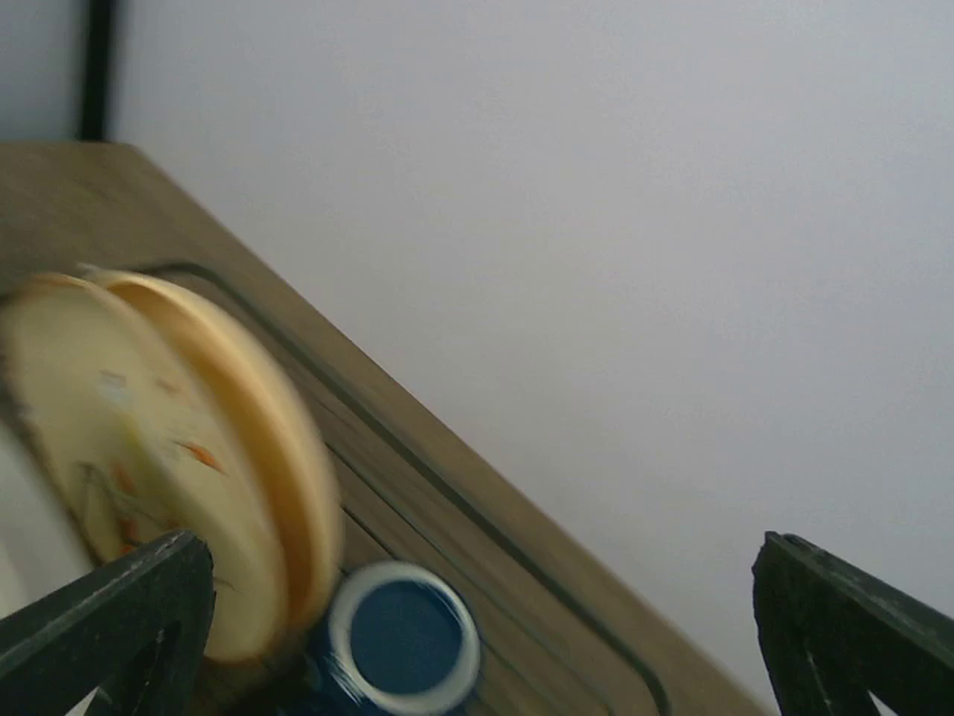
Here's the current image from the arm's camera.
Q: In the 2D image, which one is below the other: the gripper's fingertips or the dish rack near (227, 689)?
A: the dish rack near (227, 689)
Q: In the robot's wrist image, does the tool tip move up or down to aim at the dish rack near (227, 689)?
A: down
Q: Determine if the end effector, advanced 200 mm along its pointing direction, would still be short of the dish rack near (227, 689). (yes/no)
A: no
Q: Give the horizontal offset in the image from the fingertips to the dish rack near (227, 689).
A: left by 139 mm
